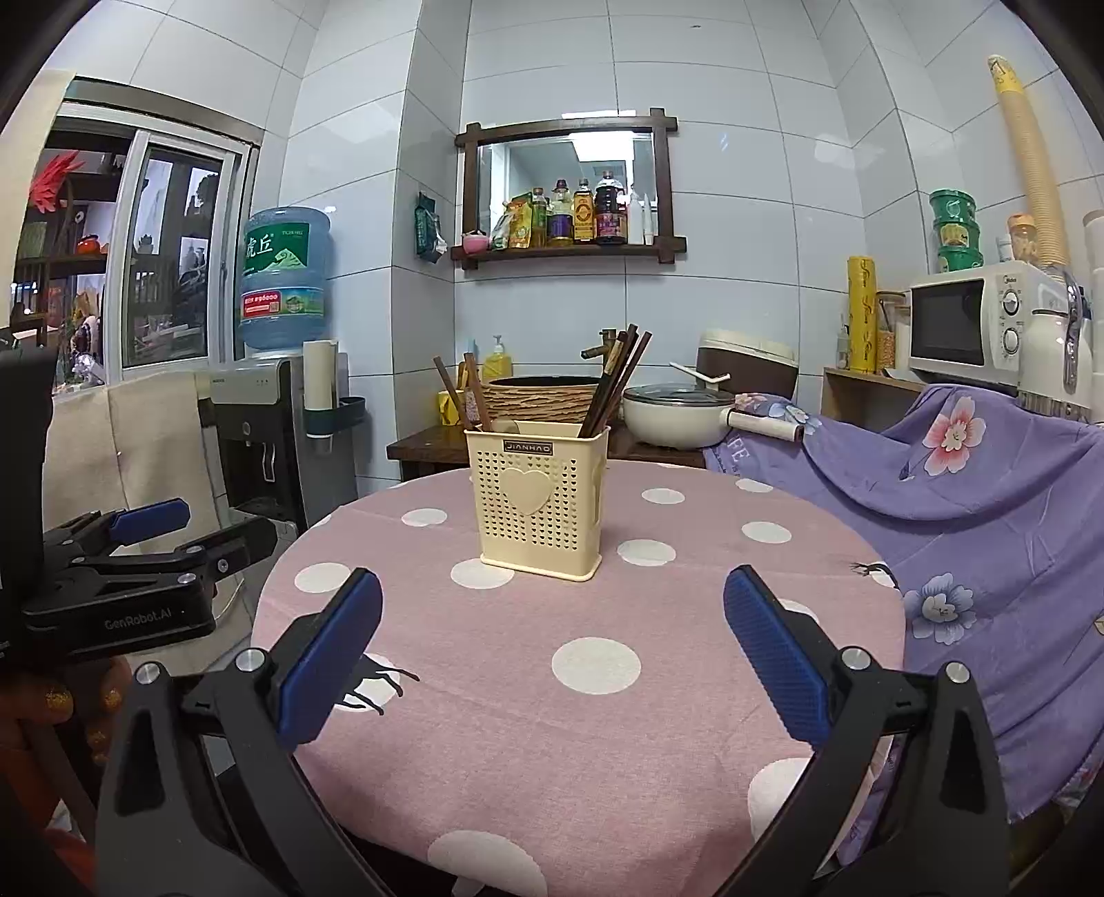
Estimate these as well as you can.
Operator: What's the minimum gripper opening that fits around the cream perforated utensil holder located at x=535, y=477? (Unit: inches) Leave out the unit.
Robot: 5.4
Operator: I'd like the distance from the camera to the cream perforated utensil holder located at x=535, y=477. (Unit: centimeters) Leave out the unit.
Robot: 42.6
